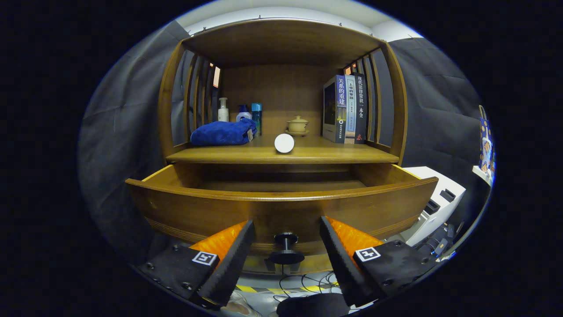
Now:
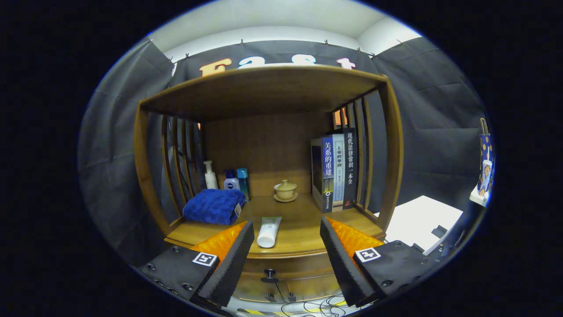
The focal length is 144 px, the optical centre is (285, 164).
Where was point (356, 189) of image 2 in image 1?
[366, 126]
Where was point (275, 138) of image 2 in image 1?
[290, 83]
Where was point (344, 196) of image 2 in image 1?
[355, 128]
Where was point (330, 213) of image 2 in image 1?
[342, 144]
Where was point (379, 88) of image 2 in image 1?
[382, 47]
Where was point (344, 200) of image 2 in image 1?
[356, 133]
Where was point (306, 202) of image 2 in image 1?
[317, 137]
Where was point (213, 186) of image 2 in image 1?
[225, 120]
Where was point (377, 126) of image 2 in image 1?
[384, 97]
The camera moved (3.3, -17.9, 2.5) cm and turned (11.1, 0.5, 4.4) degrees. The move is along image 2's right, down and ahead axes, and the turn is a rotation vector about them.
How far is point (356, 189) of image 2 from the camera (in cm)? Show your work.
In image 1: (366, 126)
Lens distortion: too large to triangulate
Depth ≈ 41.0 cm
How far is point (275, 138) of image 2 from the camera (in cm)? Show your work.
In image 1: (290, 83)
Lens distortion: too large to triangulate
Depth ≈ 59.8 cm
